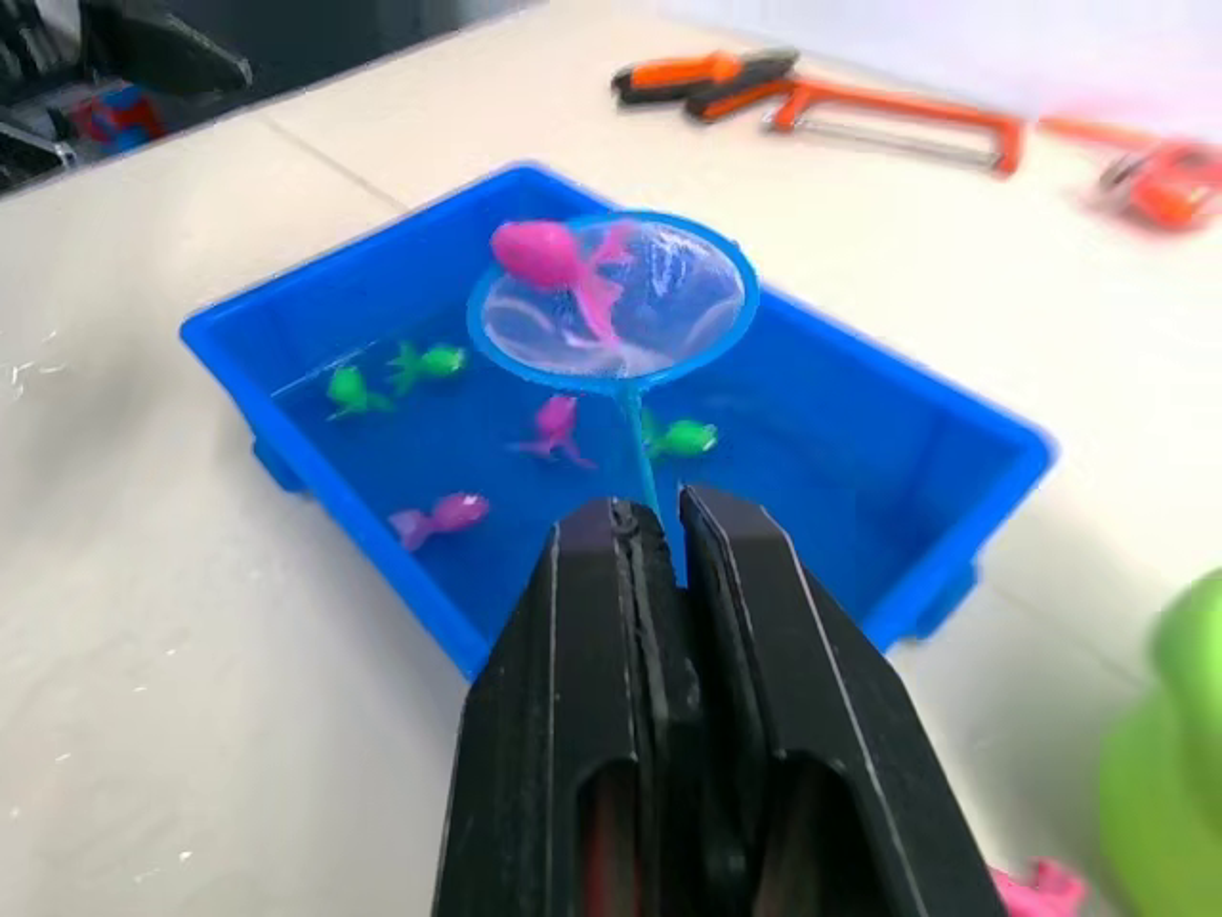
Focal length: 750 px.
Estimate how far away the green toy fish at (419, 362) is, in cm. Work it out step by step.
Physical size ≈ 3.3 cm
Opposite edges: (392, 374), (454, 347)
Apparent size = √((454 - 392)² + (374 - 347)²) = 68 px
Distance = focal length × physical size / apparent size = 750 × 3.3 / 68 = 36.4 cm
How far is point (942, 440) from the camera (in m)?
0.267
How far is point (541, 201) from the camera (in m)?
0.381
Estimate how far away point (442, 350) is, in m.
0.364
